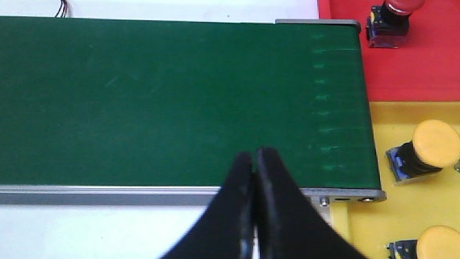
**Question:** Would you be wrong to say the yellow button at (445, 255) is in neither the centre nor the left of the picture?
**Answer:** No.

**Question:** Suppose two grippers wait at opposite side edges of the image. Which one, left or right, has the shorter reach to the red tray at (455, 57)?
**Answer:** Right.

